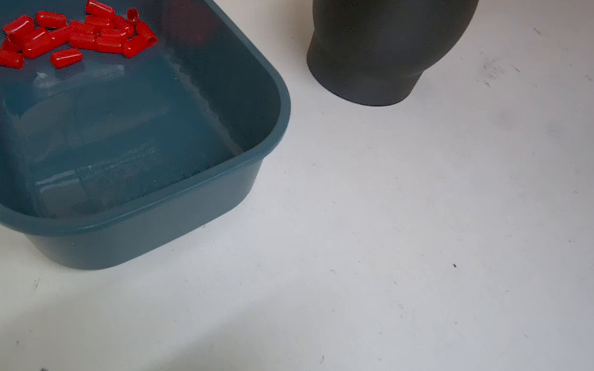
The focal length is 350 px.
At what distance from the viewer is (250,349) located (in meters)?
0.180

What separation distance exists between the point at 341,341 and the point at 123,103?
0.701ft

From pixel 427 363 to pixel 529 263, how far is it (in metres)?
0.107

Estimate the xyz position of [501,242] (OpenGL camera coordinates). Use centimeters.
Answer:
(13.1, -3.6, -26.7)

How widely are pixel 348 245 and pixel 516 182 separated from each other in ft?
0.504

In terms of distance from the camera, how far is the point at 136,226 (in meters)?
0.156

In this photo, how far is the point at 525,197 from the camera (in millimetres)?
300

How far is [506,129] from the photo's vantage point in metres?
0.344

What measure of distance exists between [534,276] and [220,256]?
20.0 cm

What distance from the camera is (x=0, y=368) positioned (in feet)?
0.455

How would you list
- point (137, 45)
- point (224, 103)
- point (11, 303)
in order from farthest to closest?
point (137, 45) > point (224, 103) > point (11, 303)

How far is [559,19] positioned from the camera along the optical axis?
50.0cm

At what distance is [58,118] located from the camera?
224 mm

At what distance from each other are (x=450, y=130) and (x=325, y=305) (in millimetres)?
193

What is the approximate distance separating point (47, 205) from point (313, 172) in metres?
0.178

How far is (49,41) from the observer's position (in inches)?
9.90

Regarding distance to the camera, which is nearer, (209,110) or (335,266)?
(335,266)

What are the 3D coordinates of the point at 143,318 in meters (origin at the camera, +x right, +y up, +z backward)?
(-0.081, -0.066, -0.171)

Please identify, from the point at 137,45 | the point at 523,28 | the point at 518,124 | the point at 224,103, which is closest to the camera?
the point at 224,103

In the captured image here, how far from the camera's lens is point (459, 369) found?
0.207 meters

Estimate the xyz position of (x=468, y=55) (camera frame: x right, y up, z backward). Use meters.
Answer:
(0.167, 0.123, -0.404)

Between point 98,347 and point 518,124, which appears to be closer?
point 98,347

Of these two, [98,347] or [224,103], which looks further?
[224,103]
